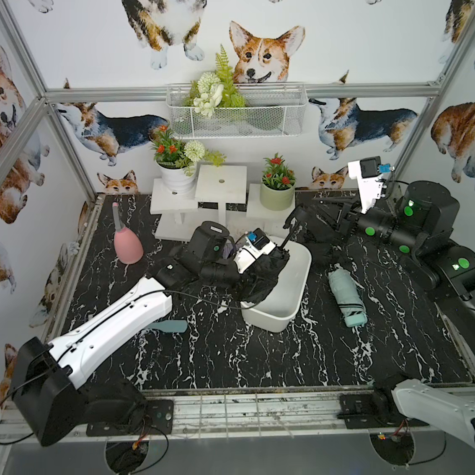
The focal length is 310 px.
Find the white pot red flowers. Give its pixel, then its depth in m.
(176, 163), 0.903 m
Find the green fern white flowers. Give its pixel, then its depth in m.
(210, 91), 0.807 m
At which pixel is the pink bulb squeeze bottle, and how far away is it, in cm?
(129, 249), 99.8 cm
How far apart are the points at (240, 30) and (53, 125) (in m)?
0.640
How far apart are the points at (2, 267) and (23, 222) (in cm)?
11.9
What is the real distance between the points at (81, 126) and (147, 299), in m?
0.782
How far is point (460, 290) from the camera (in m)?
0.429
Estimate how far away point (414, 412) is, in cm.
60.7
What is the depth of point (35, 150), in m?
0.910
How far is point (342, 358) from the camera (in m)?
0.843
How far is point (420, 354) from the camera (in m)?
0.846
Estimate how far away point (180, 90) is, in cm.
93.1
